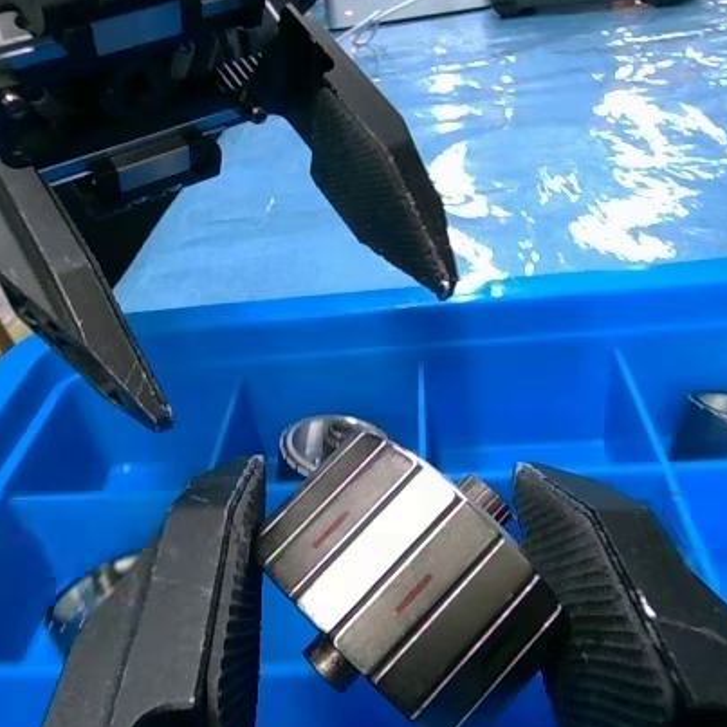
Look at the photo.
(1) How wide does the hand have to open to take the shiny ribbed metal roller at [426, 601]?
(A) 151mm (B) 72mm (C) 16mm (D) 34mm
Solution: D
